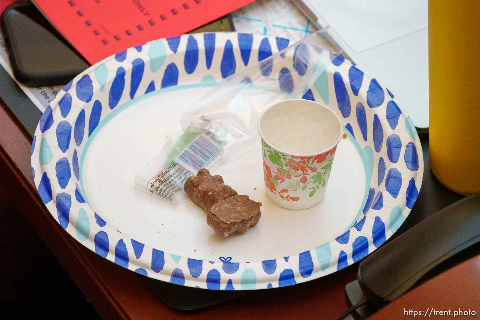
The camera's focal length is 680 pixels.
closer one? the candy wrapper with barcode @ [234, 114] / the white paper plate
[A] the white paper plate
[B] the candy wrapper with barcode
A
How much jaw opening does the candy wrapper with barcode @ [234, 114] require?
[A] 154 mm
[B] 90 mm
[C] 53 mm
C
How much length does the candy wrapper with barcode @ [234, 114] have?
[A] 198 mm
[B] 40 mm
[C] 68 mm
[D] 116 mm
A
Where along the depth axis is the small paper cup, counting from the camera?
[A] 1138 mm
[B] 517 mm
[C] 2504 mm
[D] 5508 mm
B
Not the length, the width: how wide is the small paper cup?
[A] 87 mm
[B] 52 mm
B
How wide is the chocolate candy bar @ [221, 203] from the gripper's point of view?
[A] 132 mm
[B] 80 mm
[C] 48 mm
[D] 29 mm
D
